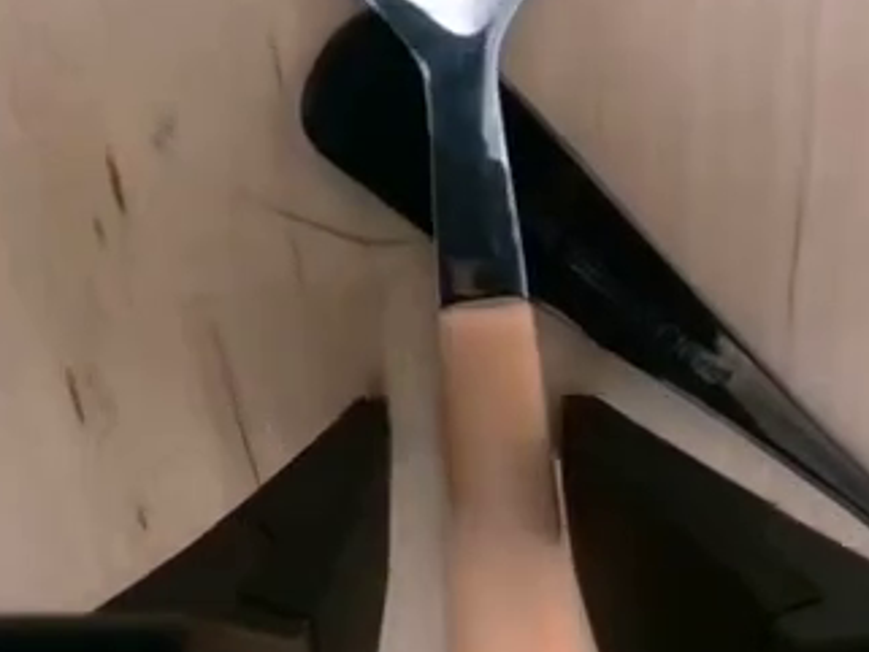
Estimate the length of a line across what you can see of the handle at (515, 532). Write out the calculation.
True size: about 1.2 cm
Opposite edges: (447, 539), (562, 528)
Size in the image = sqrt((562 - 447)^2 + (539 - 528)^2) = 116 px
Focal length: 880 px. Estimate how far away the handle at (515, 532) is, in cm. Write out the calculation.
Depth = focal length * true size / size in the image = 880 * 1.2 / 116 = 9.1 cm
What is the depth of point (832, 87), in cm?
8.5
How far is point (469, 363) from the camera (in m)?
0.088
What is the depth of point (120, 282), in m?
0.092
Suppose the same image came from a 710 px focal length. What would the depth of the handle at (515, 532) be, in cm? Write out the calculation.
Depth = focal length * true size / size in the image = 710 * 1.2 / 116 = 7.3 cm
